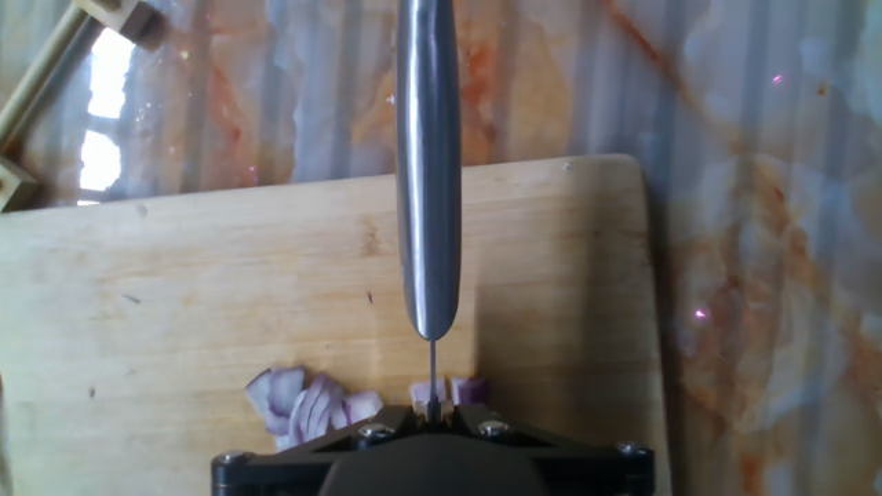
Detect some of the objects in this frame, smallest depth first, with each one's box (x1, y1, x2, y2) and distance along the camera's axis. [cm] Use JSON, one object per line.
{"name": "chopped red onion piece", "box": [288, 390, 307, 446], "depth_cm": 29.3}
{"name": "chopped red onion piece", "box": [451, 378, 489, 405], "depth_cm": 29.4}
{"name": "chopped red onion piece", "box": [346, 391, 383, 424], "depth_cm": 29.5}
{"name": "chopped red onion piece", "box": [409, 378, 447, 404], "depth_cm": 29.7}
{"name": "chopped red onion piece", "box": [267, 366, 305, 417], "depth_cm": 30.0}
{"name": "chopped red onion piece", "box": [273, 435, 295, 452], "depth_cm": 30.2}
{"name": "wooden cutting board", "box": [0, 156, 670, 496], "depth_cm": 31.4}

